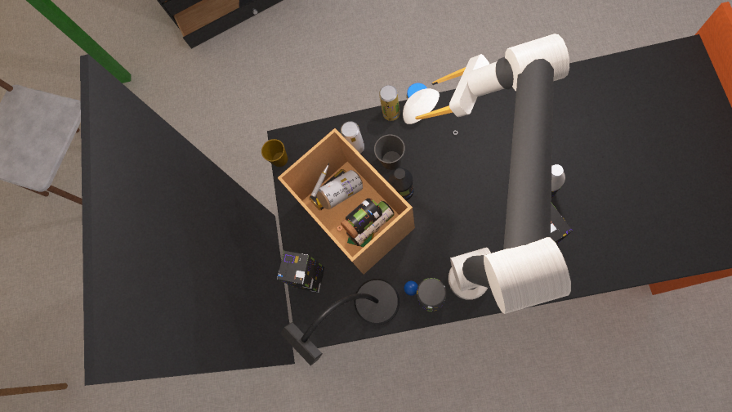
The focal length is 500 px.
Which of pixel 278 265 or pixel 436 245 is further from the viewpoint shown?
pixel 278 265

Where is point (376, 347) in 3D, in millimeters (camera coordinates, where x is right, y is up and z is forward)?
(46, -635, 2250)

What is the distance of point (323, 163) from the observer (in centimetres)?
142.5

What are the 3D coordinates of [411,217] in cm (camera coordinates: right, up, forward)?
(11.9, -3.1, 132.3)

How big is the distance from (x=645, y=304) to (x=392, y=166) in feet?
4.691

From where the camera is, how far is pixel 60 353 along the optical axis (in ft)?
7.946

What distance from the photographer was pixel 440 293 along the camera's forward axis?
125.0 centimetres

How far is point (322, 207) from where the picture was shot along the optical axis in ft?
4.813

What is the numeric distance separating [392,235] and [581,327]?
128.9 centimetres

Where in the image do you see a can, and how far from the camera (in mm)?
(339, 190), 1383 mm

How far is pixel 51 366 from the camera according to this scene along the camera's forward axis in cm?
240.9

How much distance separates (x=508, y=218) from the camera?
0.745 m

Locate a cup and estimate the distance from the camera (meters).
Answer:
(274, 152), 1.560 meters

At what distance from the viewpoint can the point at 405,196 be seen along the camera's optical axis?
1441 mm

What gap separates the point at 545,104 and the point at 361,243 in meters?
0.642

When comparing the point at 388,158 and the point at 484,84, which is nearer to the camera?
the point at 484,84

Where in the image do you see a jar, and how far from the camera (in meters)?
(431, 294), 1.251 meters

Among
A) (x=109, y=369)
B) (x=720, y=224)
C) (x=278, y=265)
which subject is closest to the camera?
(x=109, y=369)

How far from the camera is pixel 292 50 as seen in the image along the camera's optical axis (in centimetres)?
273.1

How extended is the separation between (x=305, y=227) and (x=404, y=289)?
351 mm
